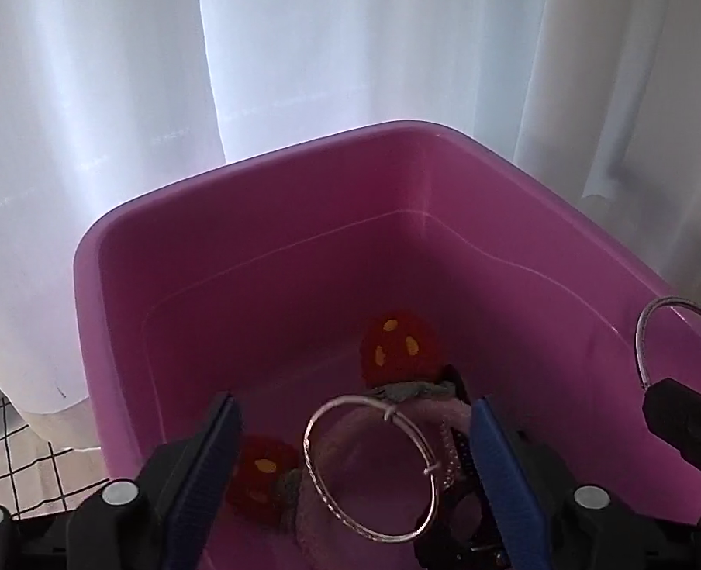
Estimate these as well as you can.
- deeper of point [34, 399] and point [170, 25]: Point [34, 399].
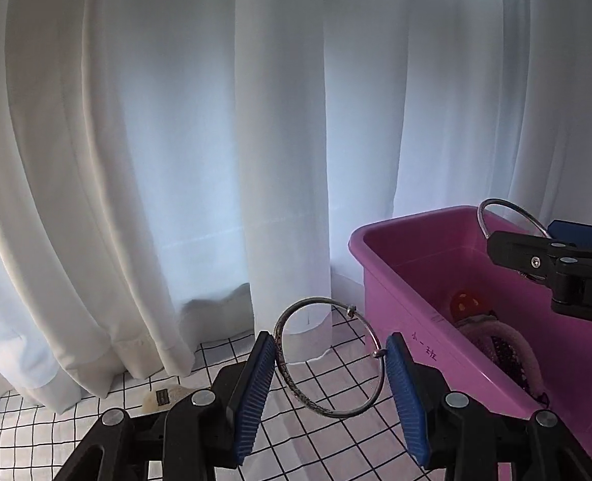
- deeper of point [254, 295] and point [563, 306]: Point [254, 295].
